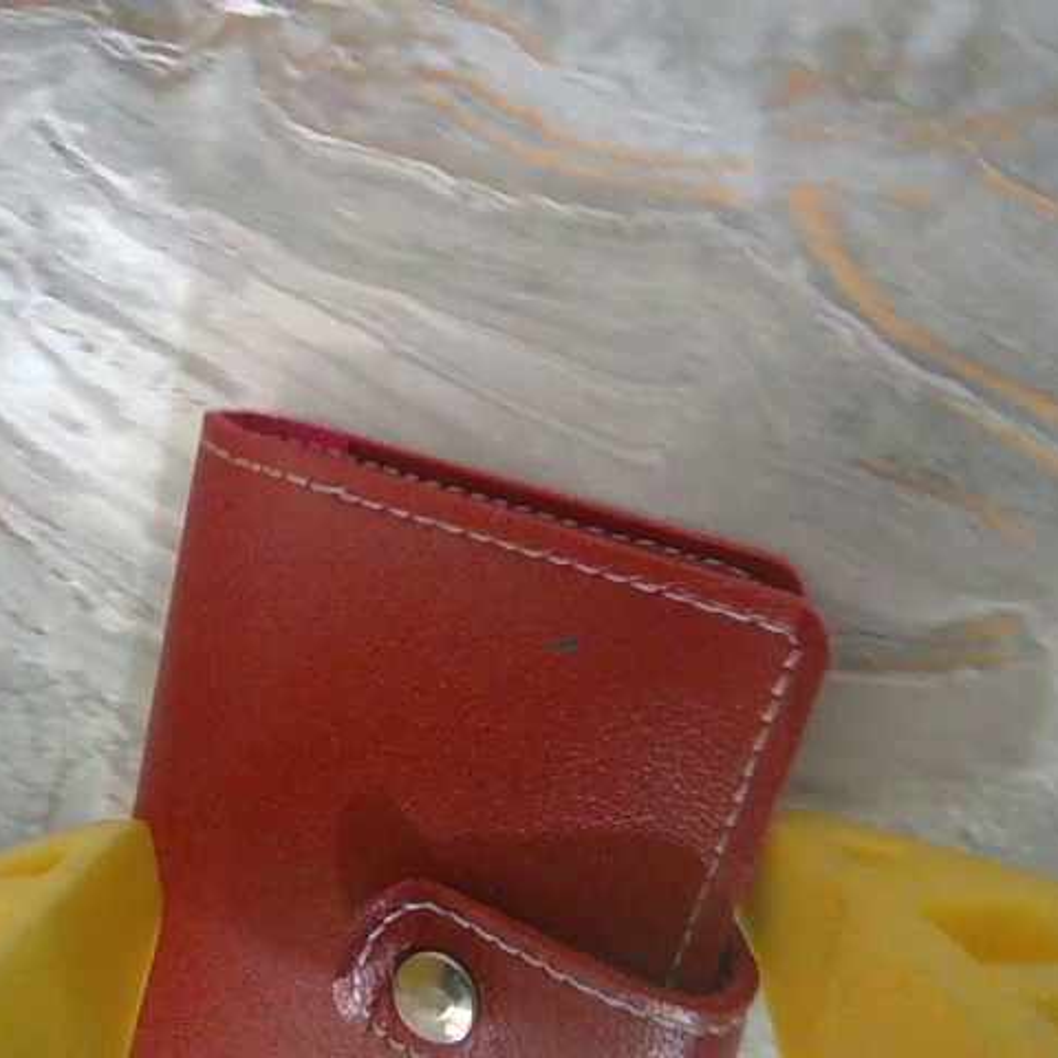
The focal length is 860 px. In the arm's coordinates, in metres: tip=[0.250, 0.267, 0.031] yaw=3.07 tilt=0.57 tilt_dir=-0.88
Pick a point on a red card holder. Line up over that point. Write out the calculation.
Red card holder: at (477, 717)
Going straight down, the gripper lands at: (449, 855)
Error right in the picture ≈ 0.002 m
Error up in the picture ≈ 0.014 m
Picture right, in the arm's axes = (cos(yaw), sin(yaw)) = (cos(3.07), sin(3.07)) = (-0.997, 0.072)
Picture up, in the arm's axes = (-sin(yaw), cos(yaw)) = (-0.072, -0.997)
Move = error right × picture right + error up × picture up = 0.002 × (-0.997, 0.072) + 0.014 × (-0.072, -0.997) = (-0.003, -0.014) m
Goal = tip + move = (0.250, 0.267) + (-0.003, -0.014) = (0.247, 0.253) m
Distance to move = √((-0.003)² + (-0.014)²) = 0.014 m
Lined up to begin with (within 0.02 m)? 0.014 < 0.02, so yes
